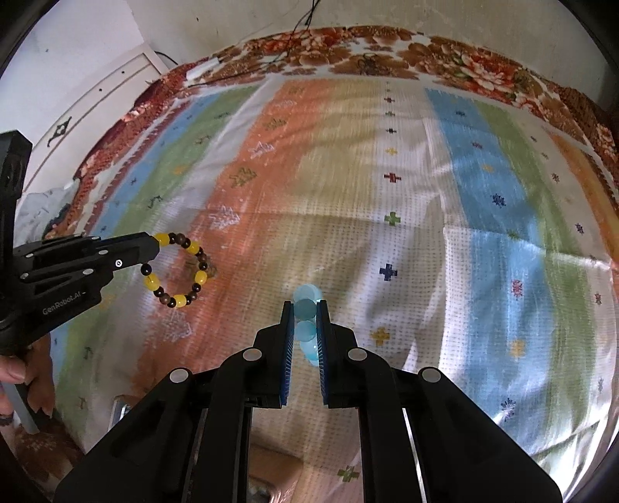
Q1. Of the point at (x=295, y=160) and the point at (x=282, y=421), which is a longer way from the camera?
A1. The point at (x=295, y=160)

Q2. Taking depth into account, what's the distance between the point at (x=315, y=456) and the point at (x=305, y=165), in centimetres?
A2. 31.0 cm

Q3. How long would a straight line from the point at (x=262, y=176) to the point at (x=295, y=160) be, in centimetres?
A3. 4.9 cm

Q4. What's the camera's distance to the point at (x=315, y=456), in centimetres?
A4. 13.3 cm

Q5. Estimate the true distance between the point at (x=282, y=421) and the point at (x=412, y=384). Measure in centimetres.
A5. 13.7 cm

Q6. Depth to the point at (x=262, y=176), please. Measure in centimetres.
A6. 29.4 cm

